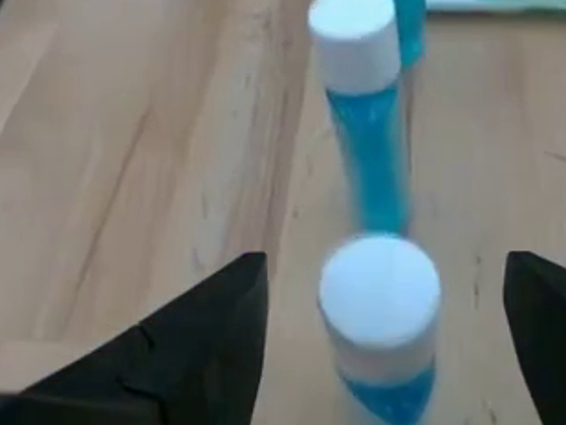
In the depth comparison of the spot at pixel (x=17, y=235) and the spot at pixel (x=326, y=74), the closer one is the spot at pixel (x=326, y=74).
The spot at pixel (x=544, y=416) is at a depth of 0.09 m.
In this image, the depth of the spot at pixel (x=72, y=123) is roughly 0.27 m.
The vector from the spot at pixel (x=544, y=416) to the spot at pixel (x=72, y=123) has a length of 0.24 m.
